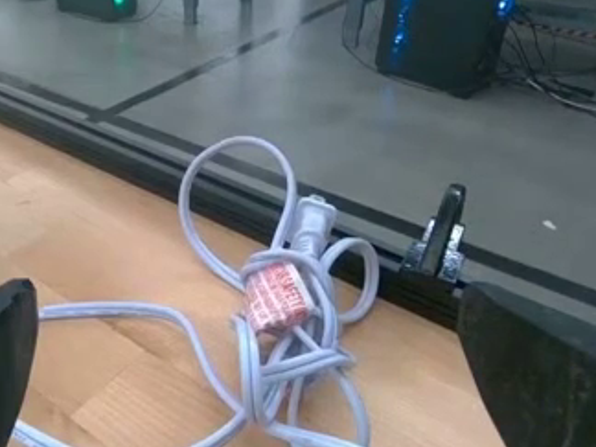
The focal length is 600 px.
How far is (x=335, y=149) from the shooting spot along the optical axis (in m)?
2.258

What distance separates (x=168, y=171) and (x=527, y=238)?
1699 millimetres

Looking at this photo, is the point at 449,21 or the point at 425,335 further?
the point at 449,21

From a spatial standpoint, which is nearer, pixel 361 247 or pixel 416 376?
pixel 416 376

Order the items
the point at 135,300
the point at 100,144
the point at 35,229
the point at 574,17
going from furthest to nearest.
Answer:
the point at 574,17 > the point at 100,144 > the point at 35,229 > the point at 135,300

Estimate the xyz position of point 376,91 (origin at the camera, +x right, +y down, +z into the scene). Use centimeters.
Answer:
(32.6, -57.5, 270.1)

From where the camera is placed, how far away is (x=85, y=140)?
38.8 cm

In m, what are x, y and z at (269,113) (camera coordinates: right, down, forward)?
(-0.125, -0.454, 2.483)

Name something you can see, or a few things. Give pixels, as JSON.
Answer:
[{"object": "cable", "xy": [287, 309]}]

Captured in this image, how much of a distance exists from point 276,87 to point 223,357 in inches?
98.78

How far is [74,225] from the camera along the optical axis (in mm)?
334

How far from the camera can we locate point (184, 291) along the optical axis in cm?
30.0

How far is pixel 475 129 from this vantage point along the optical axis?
2.453 meters

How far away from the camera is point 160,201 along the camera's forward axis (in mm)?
360

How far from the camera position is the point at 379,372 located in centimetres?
27.2

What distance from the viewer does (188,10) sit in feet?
10.627

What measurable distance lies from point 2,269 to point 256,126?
6.937ft

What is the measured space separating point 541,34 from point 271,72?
1292 mm
